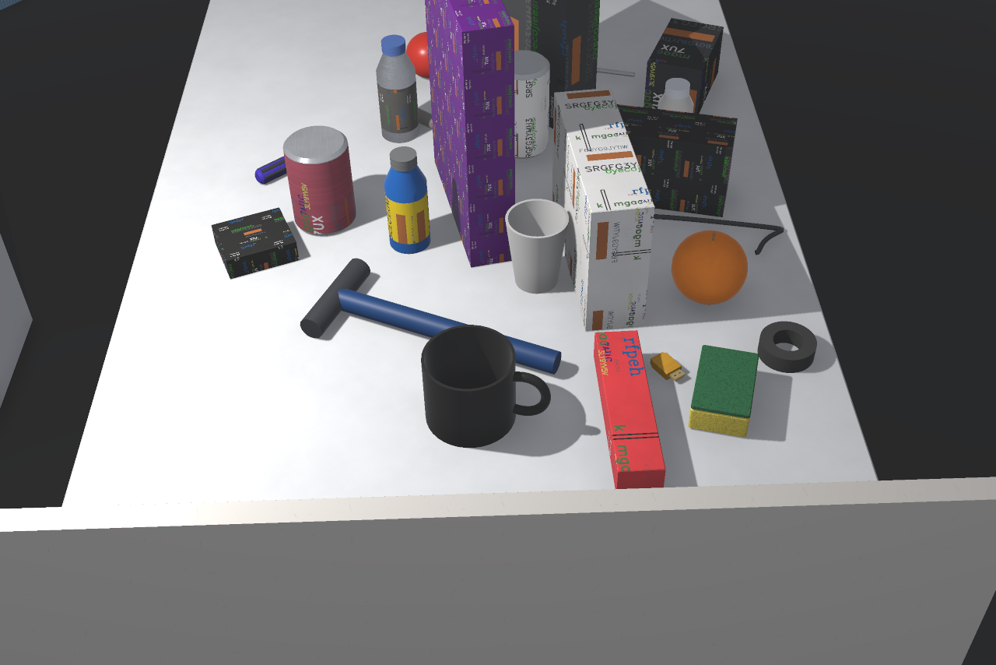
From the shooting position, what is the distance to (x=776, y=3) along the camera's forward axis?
12.270 ft

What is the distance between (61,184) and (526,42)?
1943 mm

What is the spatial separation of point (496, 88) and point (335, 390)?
0.351 m

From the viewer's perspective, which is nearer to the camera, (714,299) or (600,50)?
(714,299)

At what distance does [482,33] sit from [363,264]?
307 millimetres

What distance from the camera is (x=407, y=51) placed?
1.664 m

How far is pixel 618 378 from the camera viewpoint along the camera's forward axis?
3.973 feet

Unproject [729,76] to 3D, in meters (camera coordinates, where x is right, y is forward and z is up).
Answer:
(0.321, 1.682, 0.354)

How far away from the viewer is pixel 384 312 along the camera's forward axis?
130.8 centimetres

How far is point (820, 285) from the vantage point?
109.62 inches

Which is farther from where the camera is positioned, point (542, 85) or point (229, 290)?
point (542, 85)

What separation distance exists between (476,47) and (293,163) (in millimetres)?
285

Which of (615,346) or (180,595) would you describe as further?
(615,346)

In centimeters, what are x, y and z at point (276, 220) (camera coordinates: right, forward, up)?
(-25.8, 141.5, 13.0)

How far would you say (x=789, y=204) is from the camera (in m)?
3.006

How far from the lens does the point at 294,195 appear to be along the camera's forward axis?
1.410m

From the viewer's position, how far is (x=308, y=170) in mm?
1371
